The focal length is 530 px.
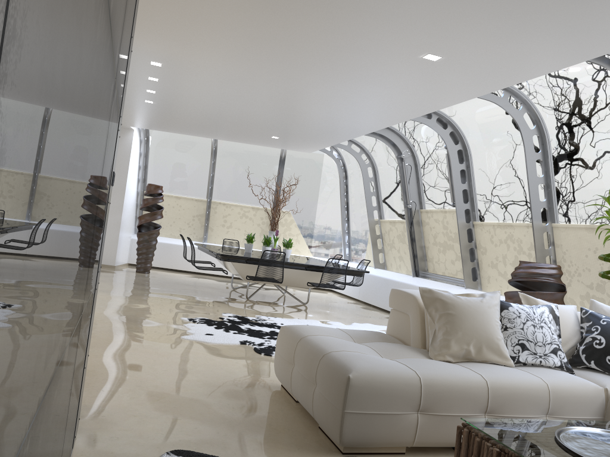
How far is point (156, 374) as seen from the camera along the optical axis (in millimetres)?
3933

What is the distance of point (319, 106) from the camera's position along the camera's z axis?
6982 mm

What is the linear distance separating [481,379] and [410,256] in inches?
247

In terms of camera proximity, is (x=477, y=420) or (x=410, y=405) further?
(x=410, y=405)

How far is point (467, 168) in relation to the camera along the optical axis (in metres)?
7.87

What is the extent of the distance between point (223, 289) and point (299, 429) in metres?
6.78

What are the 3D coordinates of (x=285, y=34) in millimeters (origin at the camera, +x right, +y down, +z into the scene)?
(-175, -1701, 4636)

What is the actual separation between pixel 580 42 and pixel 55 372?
13.9 feet

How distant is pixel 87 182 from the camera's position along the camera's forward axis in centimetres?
122

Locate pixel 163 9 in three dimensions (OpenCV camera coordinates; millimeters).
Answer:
(-1187, -1842, 4433)

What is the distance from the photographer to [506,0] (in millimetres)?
3515

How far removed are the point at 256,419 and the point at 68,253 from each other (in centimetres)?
254

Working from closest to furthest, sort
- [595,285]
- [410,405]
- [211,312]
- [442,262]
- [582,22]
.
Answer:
1. [410,405]
2. [582,22]
3. [595,285]
4. [211,312]
5. [442,262]

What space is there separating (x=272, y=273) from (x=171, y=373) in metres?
3.72

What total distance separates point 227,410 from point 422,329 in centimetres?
152

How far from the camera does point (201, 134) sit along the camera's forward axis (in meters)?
10.4

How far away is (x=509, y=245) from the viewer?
722cm

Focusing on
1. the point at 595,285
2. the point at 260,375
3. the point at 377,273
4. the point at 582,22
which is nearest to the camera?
the point at 582,22

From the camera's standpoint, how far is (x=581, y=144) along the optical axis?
5914mm

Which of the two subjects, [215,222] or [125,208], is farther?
[215,222]

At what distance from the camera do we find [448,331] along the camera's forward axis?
357cm

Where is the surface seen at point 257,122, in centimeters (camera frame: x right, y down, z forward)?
(-76, -171, 851)

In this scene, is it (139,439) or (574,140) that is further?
(574,140)
